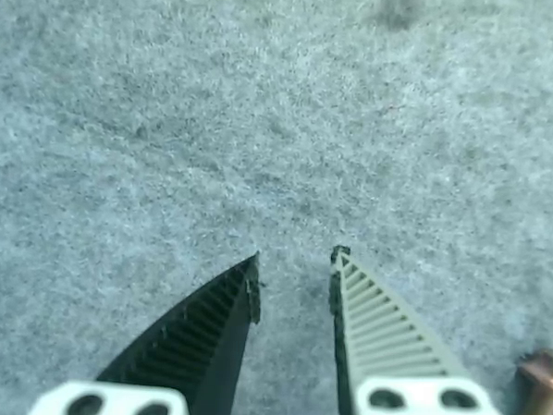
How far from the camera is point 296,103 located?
139 mm

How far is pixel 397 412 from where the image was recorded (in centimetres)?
7.0

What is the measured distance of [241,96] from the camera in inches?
5.49

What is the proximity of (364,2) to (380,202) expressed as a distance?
66 millimetres

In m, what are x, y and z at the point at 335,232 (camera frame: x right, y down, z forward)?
(0.020, 0.008, 0.140)

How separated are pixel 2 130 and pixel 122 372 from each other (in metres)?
0.105

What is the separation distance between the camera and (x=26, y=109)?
14.1 cm

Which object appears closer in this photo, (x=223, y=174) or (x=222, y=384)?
(x=222, y=384)

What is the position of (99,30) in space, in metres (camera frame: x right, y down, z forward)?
(-0.059, -0.059, 0.140)

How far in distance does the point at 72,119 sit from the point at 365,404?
0.412 ft

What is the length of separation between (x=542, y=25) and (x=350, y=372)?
0.427ft

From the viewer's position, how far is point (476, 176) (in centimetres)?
13.8

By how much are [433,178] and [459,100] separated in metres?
0.027

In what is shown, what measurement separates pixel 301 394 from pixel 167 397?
0.264ft

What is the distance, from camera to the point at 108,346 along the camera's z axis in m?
0.141

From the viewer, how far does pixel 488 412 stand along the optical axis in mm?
70

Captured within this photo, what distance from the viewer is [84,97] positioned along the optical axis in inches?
5.53

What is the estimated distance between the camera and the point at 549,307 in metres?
0.139

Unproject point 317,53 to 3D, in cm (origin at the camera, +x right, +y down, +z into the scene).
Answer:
(1.4, -5.1, 13.9)

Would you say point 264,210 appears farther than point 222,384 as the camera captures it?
Yes

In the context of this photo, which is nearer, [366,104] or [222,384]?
[222,384]
